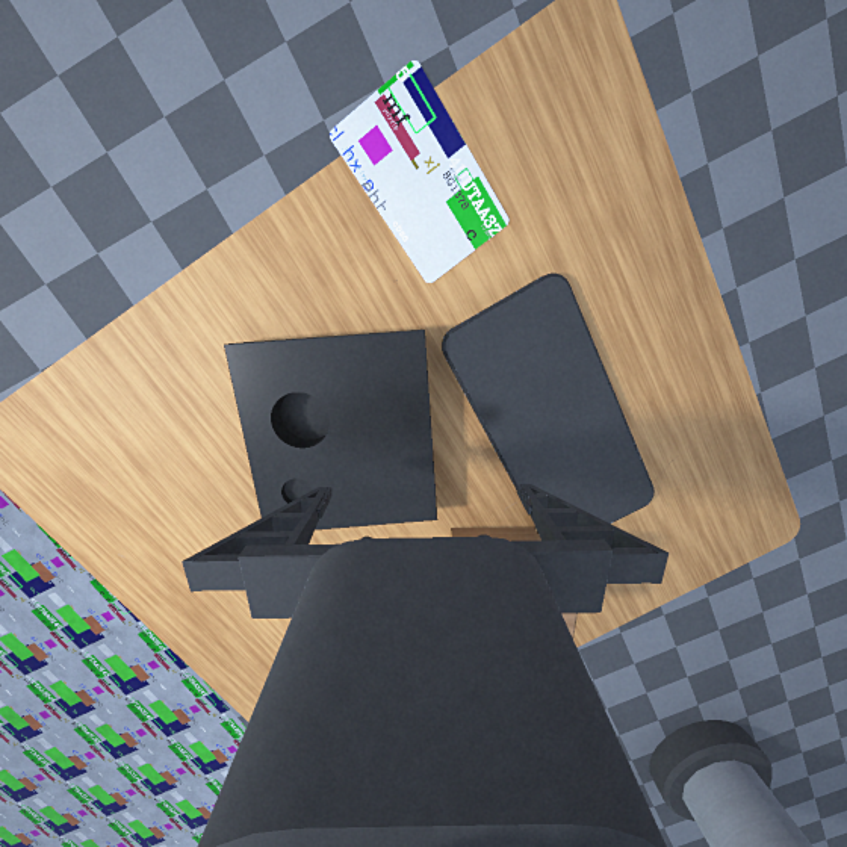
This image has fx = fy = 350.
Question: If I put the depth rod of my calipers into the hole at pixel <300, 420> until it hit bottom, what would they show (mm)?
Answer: ~15 mm

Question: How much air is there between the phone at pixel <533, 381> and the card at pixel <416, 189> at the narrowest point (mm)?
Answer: ~27 mm

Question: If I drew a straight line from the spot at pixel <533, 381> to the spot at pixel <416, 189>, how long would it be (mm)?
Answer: ~119 mm

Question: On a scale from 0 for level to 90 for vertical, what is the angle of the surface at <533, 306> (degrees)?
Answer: ~0°

